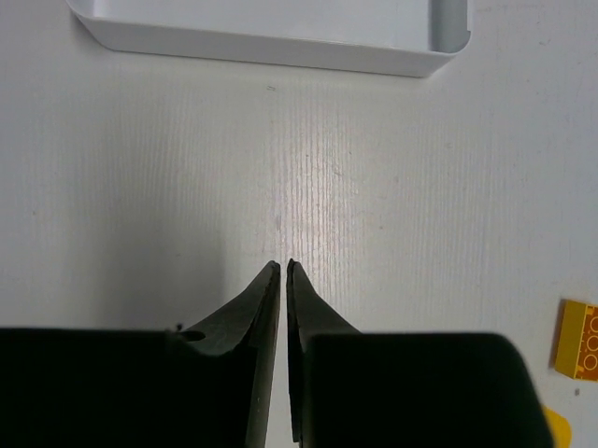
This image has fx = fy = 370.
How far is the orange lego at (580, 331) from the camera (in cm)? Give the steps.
Physical size ~ 6.3 cm
Opposite edges: (575, 378), (584, 303)
Apparent size = sqrt((584 - 575)**2 + (378 - 303)**2) = 76 px
Depth = focal length * physical size / apparent size = 370 * 6.3 / 76 = 30.7 cm
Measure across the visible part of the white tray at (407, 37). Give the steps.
Physical size ~ 26.0 cm
Opposite edges: (95, 38), (469, 38)
Apparent size = 469 - 95 = 374 px
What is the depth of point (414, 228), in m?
0.299
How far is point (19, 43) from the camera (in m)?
0.252
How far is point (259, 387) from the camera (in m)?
0.073
